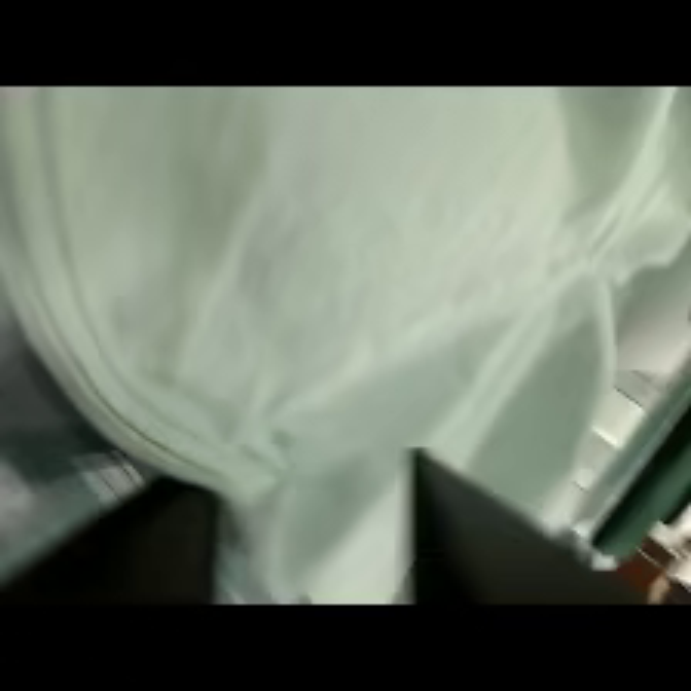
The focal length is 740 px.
What's the depth of the surface at (26,535) in this frame? Reply in plain English.

Depth: 5.9 inches.

What's the depth of the surface at (23,532) in this frame? Reply in plain English.

Depth: 5.9 inches.

